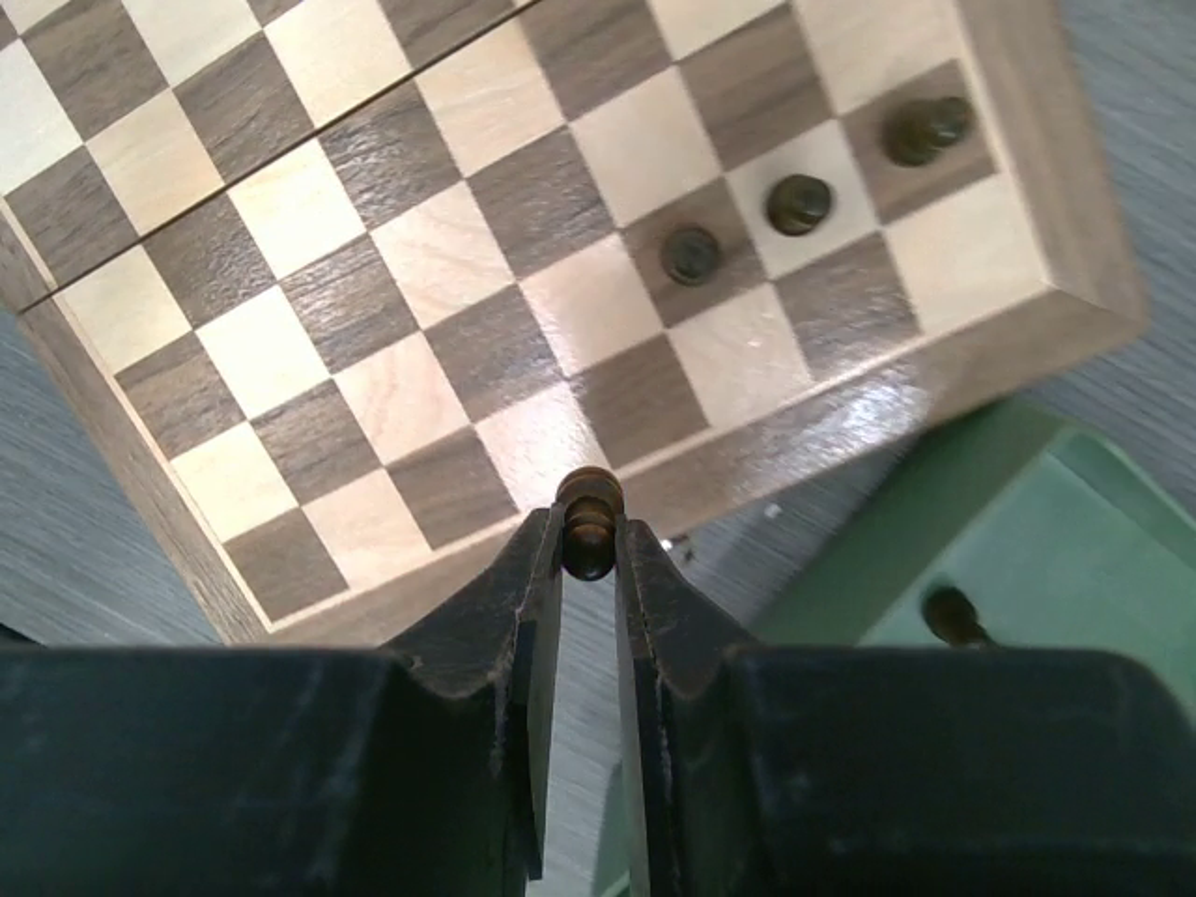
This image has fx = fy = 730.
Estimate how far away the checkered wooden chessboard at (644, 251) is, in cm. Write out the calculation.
Actual size ~ 28.3 cm
Edges: (118, 474), (1070, 71)
Size in the image = sqrt((1070 - 118)**2 + (474 - 71)**2) = 1034 px
Distance = focal length * actual size / size in the image = 730 * 28.3 / 1034 = 20.0 cm
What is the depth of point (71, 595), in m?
0.267
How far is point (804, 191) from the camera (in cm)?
16.2
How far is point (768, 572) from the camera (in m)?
0.239
